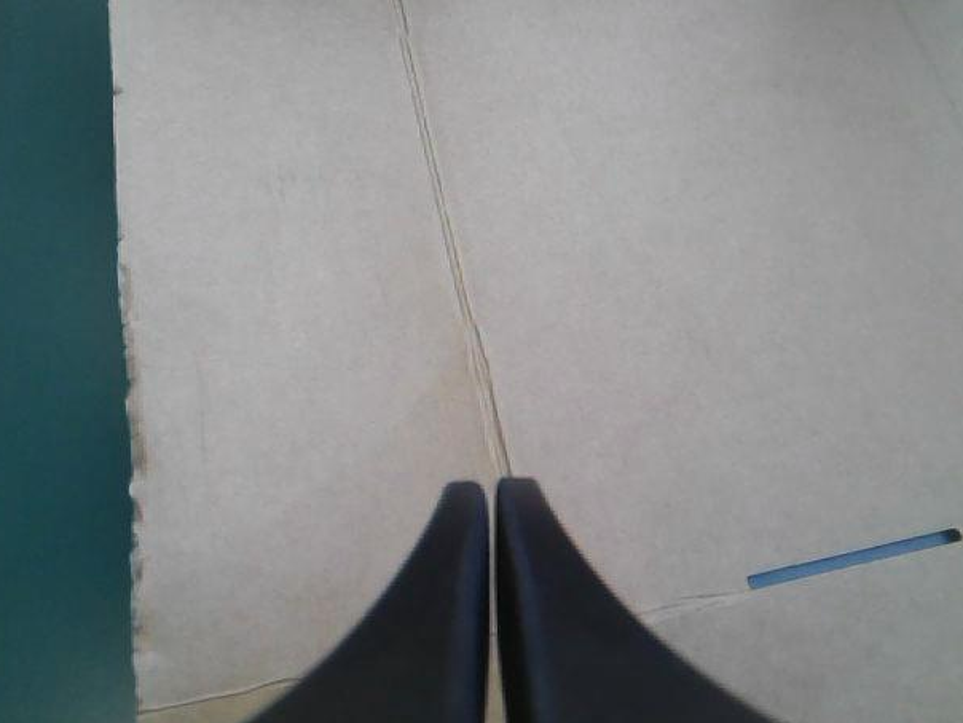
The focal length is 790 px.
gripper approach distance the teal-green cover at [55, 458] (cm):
10.7
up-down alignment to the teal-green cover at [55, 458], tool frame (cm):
down: 4.7
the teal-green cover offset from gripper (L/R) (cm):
left: 12.8
